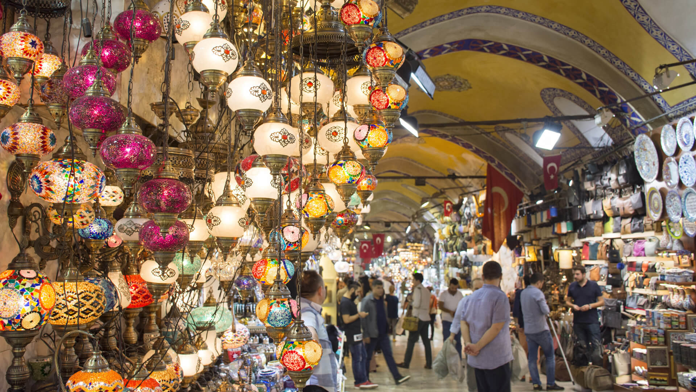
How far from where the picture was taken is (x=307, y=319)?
2836 millimetres

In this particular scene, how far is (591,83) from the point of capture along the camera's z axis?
658cm

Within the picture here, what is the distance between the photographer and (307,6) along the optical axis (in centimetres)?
252

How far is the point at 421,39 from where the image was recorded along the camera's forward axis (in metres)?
6.29

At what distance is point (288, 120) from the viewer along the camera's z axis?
5.24 feet

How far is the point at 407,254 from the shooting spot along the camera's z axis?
26141 mm

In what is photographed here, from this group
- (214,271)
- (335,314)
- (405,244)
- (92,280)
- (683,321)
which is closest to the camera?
(92,280)

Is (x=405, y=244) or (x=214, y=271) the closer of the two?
(x=214, y=271)

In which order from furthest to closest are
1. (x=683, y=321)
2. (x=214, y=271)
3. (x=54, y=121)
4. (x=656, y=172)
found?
(x=656, y=172)
(x=683, y=321)
(x=214, y=271)
(x=54, y=121)

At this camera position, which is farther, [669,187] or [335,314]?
[335,314]

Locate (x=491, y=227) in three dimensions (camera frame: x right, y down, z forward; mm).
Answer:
(2806, 607, 10055)

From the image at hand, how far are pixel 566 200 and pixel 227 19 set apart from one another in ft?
25.6

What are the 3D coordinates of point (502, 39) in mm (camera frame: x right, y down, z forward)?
(1968, -1996, 6539)

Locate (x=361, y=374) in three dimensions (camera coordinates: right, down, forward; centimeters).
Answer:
(16, 220, 636)

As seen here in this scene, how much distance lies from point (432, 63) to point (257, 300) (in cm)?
492

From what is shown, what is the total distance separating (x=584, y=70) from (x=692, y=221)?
220 centimetres

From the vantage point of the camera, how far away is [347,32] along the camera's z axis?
72.2 inches

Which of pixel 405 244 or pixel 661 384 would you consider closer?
pixel 661 384

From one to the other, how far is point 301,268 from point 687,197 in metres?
5.36

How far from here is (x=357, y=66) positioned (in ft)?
7.55

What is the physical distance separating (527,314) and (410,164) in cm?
975

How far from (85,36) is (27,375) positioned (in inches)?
42.6

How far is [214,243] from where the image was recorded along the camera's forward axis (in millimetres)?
1928
